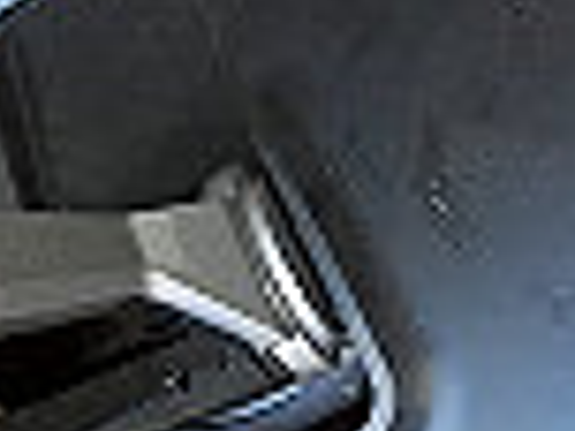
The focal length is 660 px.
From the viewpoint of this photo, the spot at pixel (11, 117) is 48.8 centimeters away.
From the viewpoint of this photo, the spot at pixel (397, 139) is 40.3 centimeters away.
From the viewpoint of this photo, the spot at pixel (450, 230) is 39.1 centimeters away.
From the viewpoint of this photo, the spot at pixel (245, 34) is 44.0 centimeters away.
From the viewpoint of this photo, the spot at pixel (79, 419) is 19.6 centimeters away.
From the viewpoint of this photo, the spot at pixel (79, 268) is 21.2 centimeters away.
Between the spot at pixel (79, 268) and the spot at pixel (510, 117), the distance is 27.0 centimeters.
